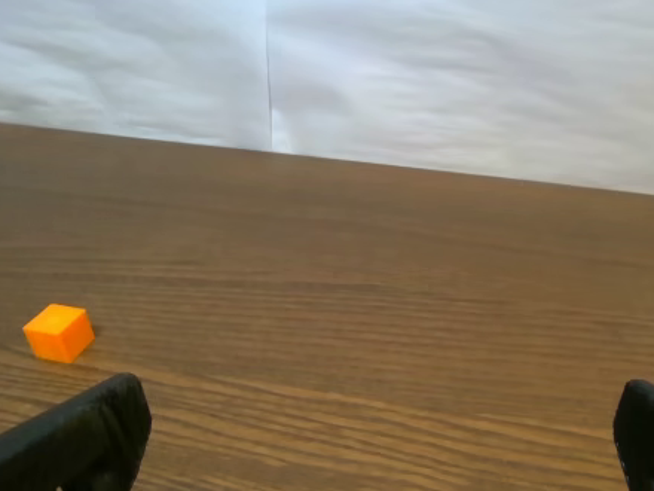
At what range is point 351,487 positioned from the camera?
0.258 metres

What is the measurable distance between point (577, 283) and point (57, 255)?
45.9 cm

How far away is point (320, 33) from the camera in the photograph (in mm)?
560

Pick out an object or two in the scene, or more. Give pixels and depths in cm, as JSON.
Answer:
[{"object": "orange cube", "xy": [58, 335], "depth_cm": 32.8}, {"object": "pale wall", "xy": [501, 72], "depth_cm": 53.0}]

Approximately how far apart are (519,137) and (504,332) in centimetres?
30.0

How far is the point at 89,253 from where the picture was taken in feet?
1.475

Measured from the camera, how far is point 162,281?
16.35 inches

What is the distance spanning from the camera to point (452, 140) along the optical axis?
1.922 feet

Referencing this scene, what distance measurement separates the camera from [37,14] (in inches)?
25.01

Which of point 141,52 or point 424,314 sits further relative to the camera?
point 141,52

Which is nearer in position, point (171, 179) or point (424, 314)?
point (424, 314)

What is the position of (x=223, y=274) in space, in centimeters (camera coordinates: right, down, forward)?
(-8.6, 2.5, 42.3)

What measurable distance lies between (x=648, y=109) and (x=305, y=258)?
42.0 centimetres

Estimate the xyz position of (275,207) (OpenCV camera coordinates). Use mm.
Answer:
(-52, -40, 522)

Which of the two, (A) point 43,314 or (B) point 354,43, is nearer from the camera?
(A) point 43,314

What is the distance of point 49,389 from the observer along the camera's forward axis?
32.1 cm

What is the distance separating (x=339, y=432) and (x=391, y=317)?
0.364 feet

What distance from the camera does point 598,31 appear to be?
48.4 centimetres
